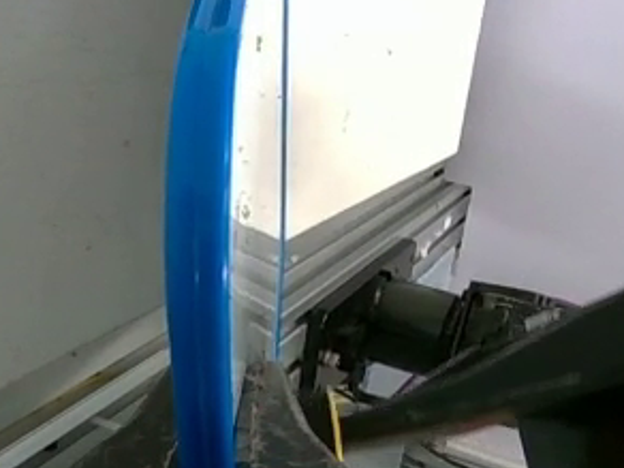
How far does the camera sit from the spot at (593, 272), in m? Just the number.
0.826
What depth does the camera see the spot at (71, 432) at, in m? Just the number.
0.305
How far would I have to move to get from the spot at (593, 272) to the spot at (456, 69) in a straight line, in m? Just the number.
0.263
